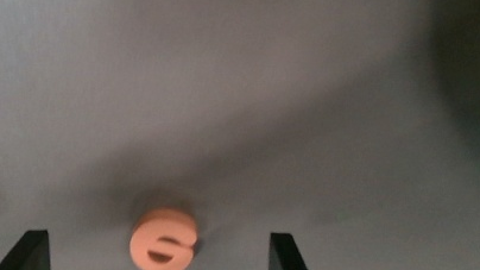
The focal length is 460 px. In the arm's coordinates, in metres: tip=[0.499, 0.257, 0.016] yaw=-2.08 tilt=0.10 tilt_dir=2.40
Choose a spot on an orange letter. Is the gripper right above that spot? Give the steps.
Orange letter: at (164, 243)
Going straight down, the gripper lands at: (165, 227)
Offset right in the image ≈ -0.001 m
Offset up in the image ≈ -0.007 m
Image right, in the arm's axes = (cos(yaw), sin(yaw)) = (cos(-2.08), sin(-2.08)) = (-0.487, -0.873)
Image up, in the arm's axes = (-sin(yaw), cos(yaw)) = (0.873, -0.487)
Move = offset right × image right + offset up × image up = -0.001 × (-0.487, -0.873) + (-0.007) × (0.873, -0.487) = (-0.006, 0.004) m
Target = tip + move = (0.499, 0.257) + (-0.006, 0.004) = (0.493, 0.261) m
Length of the move = √((-0.006)² + 0.004²) = 0.007 m
Lined up (within 0.02 m)? 0.007 < 0.02, so yes
